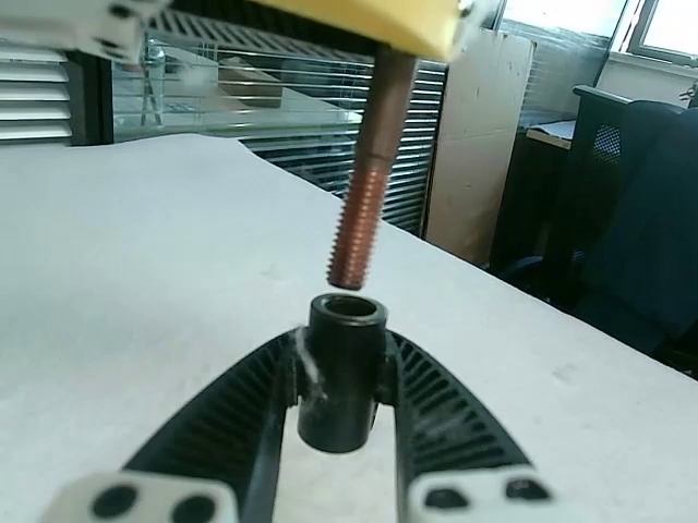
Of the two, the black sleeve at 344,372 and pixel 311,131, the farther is pixel 311,131.
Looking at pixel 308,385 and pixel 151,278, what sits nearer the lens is pixel 308,385.
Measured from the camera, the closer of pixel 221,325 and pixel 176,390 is pixel 176,390.
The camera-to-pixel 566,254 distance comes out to 26.6 inches.
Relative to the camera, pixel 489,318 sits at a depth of 17.7 inches.
